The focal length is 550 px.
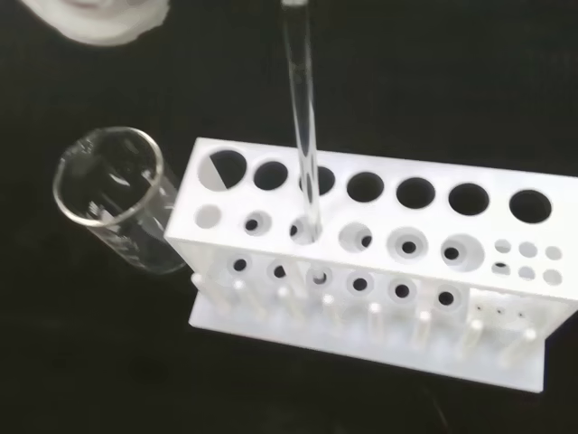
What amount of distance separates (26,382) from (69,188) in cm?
14.5

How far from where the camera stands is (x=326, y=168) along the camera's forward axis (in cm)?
32.8

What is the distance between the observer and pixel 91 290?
0.408 m

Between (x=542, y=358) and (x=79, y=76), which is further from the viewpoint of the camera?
(x=79, y=76)

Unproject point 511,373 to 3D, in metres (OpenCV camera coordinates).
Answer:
(0.133, 0.095, 0.338)

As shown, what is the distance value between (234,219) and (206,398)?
0.418 ft

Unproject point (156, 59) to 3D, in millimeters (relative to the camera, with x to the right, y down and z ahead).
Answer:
(-122, -144, 503)

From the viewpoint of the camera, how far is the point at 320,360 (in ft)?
1.193

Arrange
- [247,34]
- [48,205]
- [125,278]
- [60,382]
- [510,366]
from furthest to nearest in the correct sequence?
[247,34]
[48,205]
[125,278]
[60,382]
[510,366]

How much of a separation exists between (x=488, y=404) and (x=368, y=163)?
0.540 ft

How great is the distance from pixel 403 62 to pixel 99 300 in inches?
12.04

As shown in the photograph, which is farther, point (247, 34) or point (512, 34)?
point (247, 34)

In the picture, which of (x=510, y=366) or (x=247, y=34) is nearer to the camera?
(x=510, y=366)

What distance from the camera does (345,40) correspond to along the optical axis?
48.2 cm

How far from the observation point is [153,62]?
50.1cm

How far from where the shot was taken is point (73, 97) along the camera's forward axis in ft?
1.627

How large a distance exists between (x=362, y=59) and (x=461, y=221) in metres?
0.222

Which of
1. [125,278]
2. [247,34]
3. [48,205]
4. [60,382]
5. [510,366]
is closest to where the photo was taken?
[510,366]

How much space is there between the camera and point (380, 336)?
35.1 centimetres

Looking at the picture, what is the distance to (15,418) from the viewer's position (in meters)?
0.374

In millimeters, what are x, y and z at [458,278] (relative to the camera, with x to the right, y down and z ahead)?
(85, 31, 283)

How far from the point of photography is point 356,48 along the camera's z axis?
0.477 meters

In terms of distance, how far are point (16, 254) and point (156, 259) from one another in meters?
0.127
